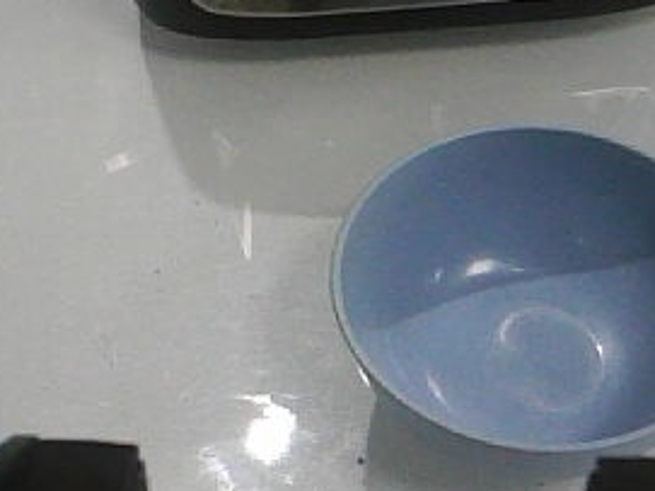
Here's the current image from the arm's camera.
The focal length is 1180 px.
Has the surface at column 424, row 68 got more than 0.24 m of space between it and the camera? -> yep
